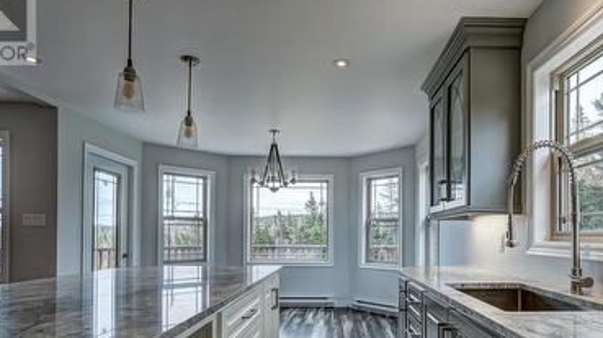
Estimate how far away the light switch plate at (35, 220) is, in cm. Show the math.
Edges: (21, 219), (46, 220)
Actual span ≈ 24.7 cm
Span in pixels = √((46 − 21)² + (220 − 219)²) = 25 px
Focal length ≈ 460 px
Depth = focal length × actual span / span in pixels = 460 × 24.7 / 25 = 454.5 cm
